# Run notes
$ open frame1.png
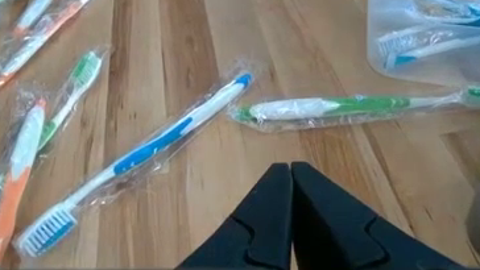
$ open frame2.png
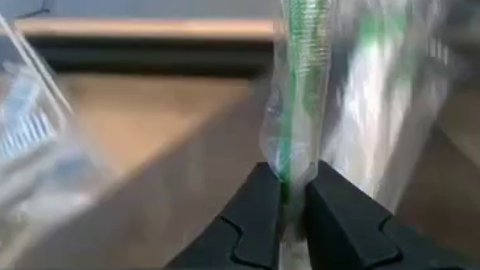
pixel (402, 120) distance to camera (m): 0.143
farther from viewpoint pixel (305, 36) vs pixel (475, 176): pixel (475, 176)
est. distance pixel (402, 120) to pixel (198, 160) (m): 0.104
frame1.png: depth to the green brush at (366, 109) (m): 0.293
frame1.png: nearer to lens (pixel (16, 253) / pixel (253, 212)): pixel (253, 212)
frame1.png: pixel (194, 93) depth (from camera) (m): 0.324
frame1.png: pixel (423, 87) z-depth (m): 0.304
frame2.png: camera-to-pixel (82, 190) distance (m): 0.230
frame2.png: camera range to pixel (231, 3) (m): 1.374
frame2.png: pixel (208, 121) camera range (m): 0.233
